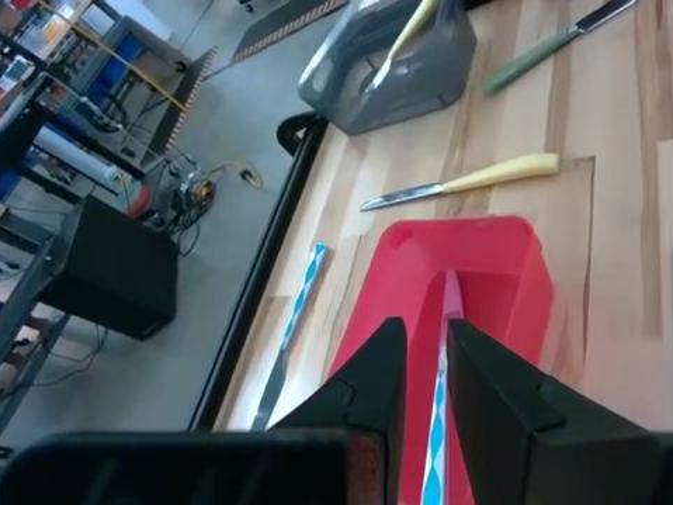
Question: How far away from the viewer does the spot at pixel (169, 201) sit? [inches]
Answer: 132.1 inches

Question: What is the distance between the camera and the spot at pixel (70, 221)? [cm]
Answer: 254.6 centimetres

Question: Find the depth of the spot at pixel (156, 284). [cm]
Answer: 261.5 centimetres

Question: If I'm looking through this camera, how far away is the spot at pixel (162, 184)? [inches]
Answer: 138.8 inches

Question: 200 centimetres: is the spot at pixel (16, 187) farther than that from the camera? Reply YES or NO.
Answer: YES

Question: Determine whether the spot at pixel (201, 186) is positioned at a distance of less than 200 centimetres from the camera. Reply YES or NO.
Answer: NO

